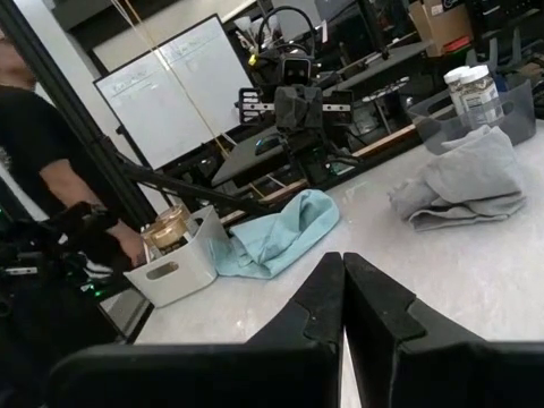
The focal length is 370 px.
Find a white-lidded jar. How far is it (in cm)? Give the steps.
Location: (478, 90)
Edges: (463, 100), (496, 91)
Span in pixels = sqrt((496 - 463)^2 + (100 - 91)^2) = 34 px
Physical span ≈ 5.8 cm
Depth = focal length * physical span / span in pixels = 370 * 5.8 / 34 = 63.1 cm
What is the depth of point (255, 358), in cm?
3.5
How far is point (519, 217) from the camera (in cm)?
39.4
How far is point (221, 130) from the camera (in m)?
3.462
